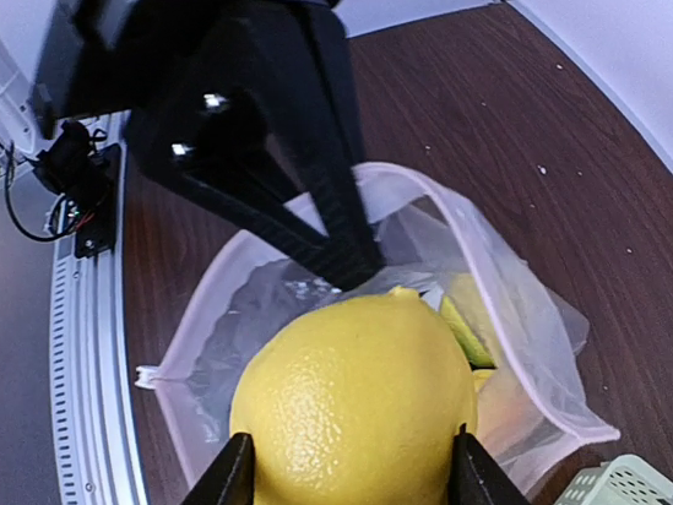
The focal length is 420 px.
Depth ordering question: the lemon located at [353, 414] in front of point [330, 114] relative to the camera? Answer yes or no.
yes

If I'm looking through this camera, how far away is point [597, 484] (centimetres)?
approx. 22.1 centimetres

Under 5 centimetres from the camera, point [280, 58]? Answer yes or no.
no

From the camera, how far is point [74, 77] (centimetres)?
approx. 8.1 centimetres

